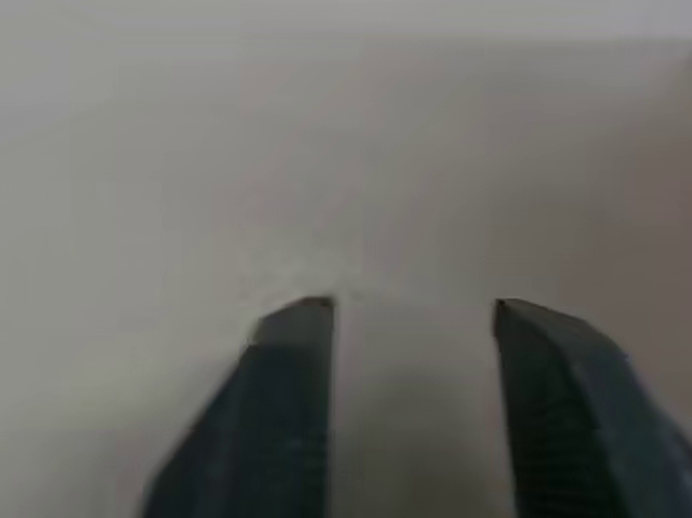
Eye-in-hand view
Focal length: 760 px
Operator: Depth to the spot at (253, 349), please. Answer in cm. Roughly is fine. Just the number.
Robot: 8
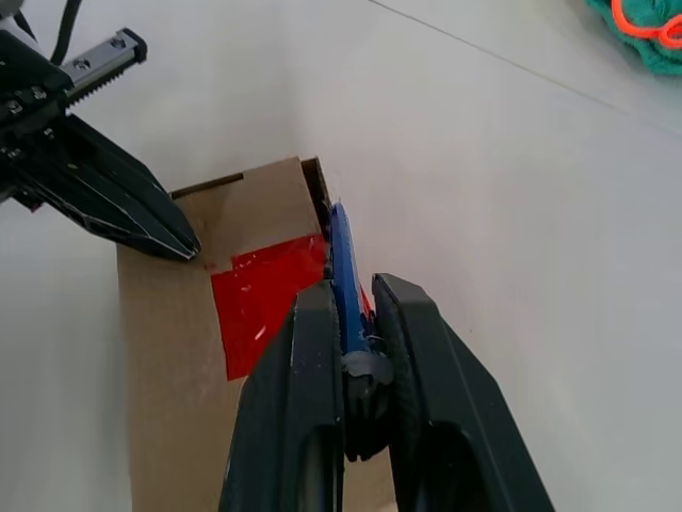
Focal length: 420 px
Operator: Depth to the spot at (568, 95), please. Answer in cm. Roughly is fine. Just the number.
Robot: 28
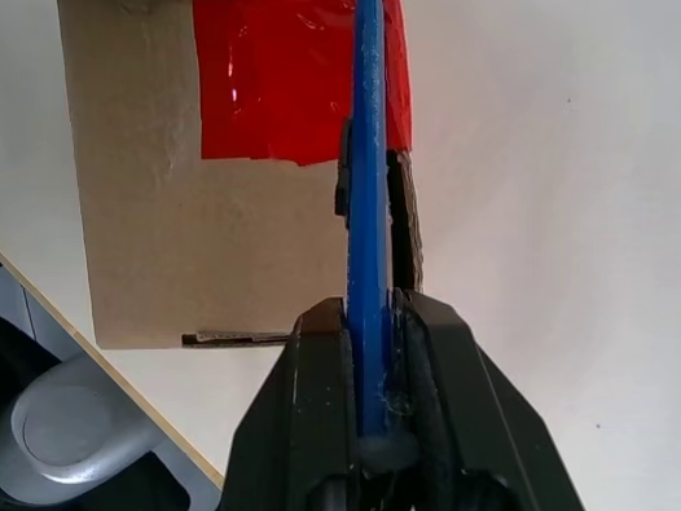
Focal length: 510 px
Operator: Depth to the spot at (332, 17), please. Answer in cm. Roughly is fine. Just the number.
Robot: 14
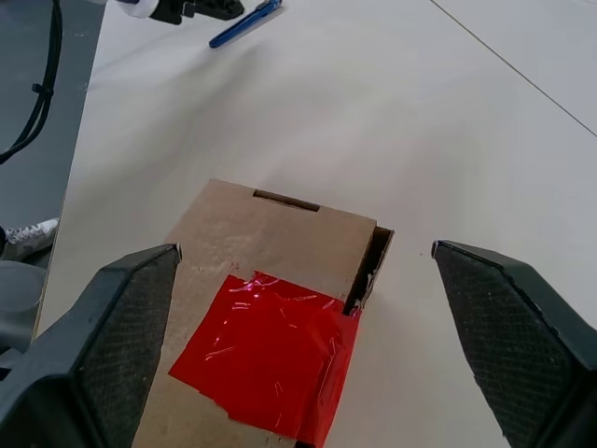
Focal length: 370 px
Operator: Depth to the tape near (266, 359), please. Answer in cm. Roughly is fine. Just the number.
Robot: 12
